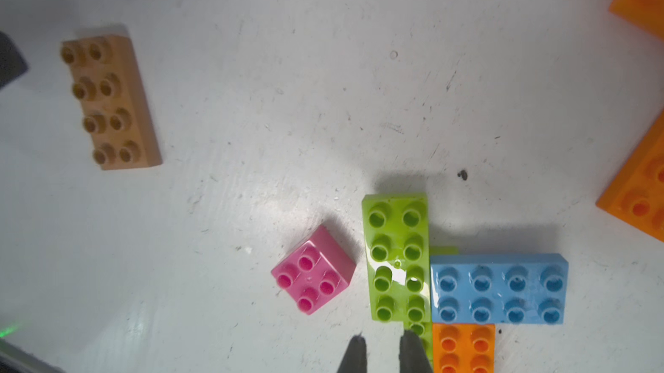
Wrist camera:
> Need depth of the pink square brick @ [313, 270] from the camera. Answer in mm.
Approximately 149 mm.
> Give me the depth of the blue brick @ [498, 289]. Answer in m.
About 0.141 m.
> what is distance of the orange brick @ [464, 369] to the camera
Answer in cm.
I'd say 15.9 cm.
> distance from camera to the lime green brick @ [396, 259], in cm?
The camera is 14.4 cm from the lime green brick @ [396, 259].
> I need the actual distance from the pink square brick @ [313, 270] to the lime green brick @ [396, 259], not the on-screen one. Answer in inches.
The distance is about 1.7 in.
